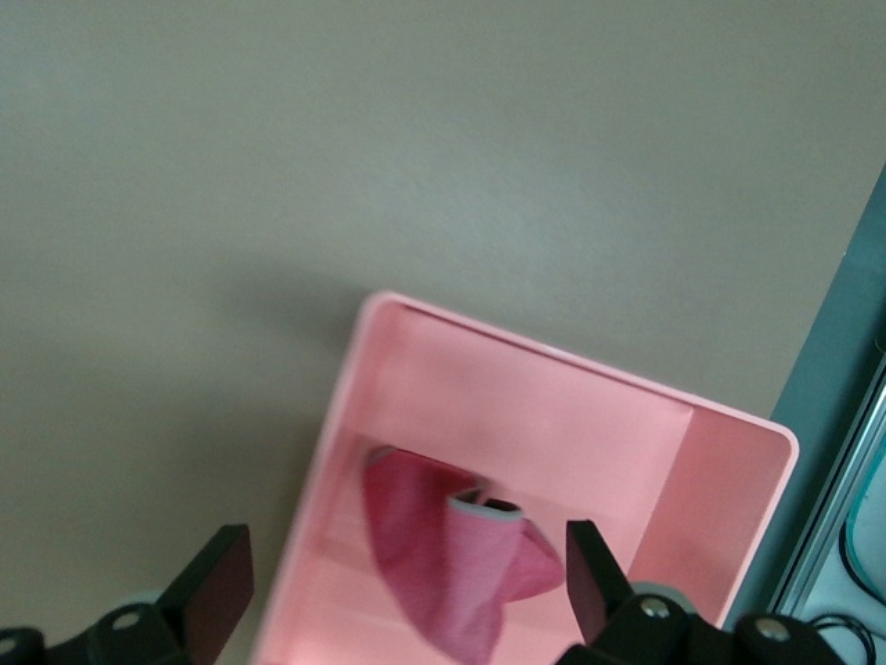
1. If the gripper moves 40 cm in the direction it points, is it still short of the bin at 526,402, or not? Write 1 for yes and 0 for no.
0
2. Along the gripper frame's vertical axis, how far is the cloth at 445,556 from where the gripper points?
Down 8.5 cm
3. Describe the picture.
A black two-fingered gripper is over a pink plastic bin holding a crumpled pink fabric item with grey trim, on a plain surface with some cables at the right edge.
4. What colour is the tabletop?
The tabletop is a greenish grey.
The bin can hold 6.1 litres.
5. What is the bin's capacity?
6.1 litres
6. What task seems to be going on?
Putting a cloth item into or taking it out of a bin.
